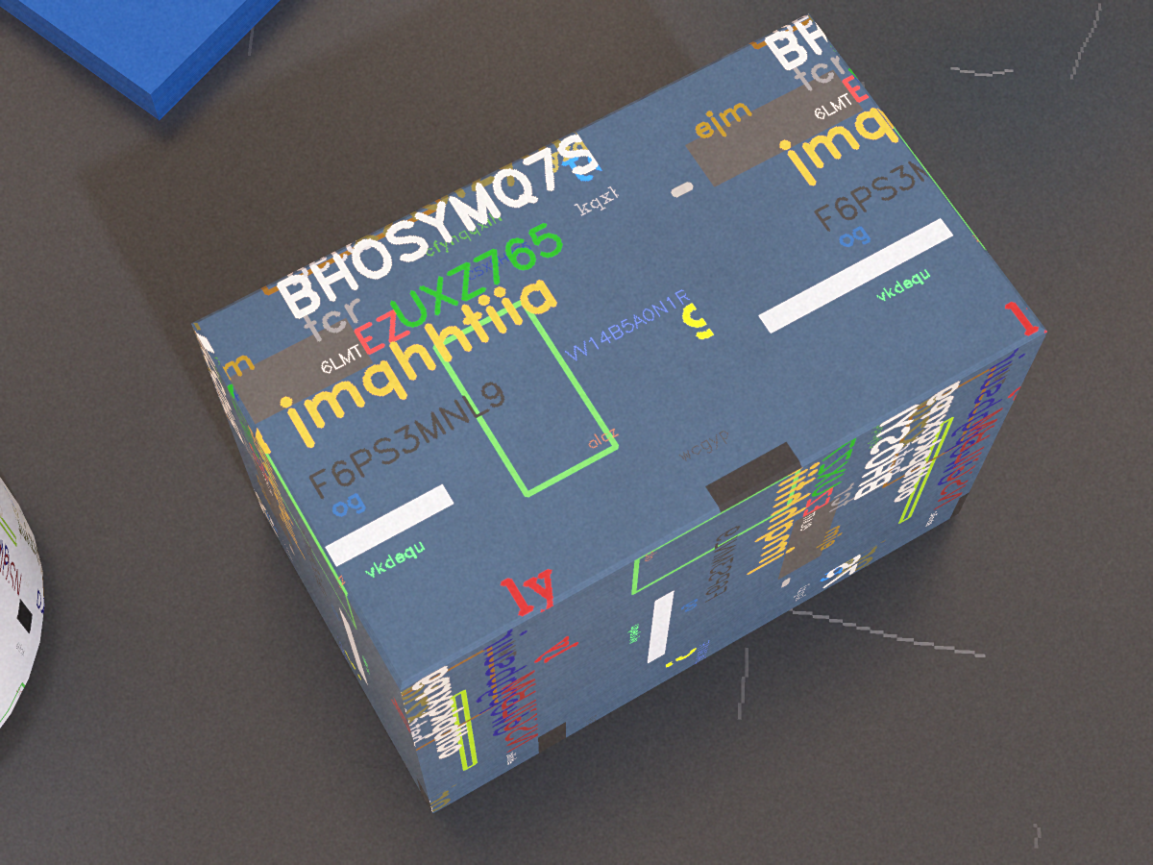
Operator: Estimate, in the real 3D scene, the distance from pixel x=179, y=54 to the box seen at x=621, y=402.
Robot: Approx. 6.1 inches
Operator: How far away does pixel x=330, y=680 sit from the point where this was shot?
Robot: Approx. 14.6 inches
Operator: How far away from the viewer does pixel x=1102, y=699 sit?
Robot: Approx. 14.6 inches
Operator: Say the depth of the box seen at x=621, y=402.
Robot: Approx. 12.1 inches
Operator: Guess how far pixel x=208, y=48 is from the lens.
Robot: Approx. 16.4 inches
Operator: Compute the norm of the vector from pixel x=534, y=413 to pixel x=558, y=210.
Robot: Approx. 1.4 inches
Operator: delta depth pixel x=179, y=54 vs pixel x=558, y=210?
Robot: Approx. 3.6 inches
